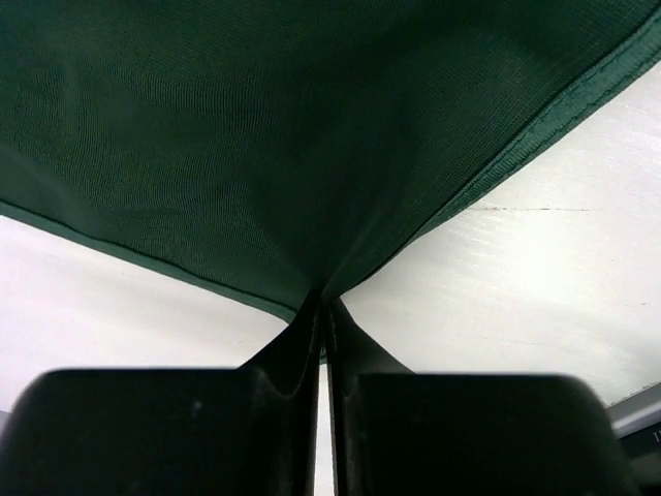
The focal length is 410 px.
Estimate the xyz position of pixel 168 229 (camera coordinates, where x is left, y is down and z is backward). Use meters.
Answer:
(0.055, -0.007, -0.137)

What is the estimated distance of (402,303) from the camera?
0.14 m

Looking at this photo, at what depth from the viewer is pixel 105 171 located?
0.12 meters

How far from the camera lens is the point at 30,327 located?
21.1 cm

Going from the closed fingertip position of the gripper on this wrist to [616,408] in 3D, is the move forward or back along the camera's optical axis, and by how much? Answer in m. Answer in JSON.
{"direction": "forward", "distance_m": 0.019}

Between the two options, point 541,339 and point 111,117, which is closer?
point 111,117

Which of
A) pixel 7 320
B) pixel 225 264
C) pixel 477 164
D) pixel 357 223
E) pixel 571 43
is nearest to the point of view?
pixel 571 43

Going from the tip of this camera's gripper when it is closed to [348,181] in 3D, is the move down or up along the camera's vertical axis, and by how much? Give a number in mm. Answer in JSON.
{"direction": "up", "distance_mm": 37}

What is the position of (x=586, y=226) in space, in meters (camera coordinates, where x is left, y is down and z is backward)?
(-0.069, -0.006, -0.109)

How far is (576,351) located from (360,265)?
0.289 ft

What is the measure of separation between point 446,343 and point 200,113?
0.12 m

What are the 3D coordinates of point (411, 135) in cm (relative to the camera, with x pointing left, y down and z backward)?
(-1.9, -2.8, -9.9)

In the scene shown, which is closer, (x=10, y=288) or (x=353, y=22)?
(x=353, y=22)

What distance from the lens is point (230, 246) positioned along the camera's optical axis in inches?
5.37

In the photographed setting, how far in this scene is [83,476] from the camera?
0.095 ft

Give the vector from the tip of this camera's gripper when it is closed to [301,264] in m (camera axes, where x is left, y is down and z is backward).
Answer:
(0.007, -0.014, 0.013)

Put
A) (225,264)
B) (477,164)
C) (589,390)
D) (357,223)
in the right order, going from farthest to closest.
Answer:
(225,264) > (357,223) > (477,164) > (589,390)

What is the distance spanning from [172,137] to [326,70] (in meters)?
0.05

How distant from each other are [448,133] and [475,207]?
0.080 feet

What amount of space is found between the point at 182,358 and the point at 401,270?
5.20 inches

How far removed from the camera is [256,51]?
0.301ft

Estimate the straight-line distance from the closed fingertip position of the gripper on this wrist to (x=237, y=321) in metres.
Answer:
0.04

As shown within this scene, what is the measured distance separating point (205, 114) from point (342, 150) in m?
0.04

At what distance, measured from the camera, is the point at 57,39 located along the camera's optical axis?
9.8 cm

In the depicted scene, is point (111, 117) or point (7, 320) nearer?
point (111, 117)

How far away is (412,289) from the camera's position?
0.457ft

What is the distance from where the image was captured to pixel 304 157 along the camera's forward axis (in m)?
0.11
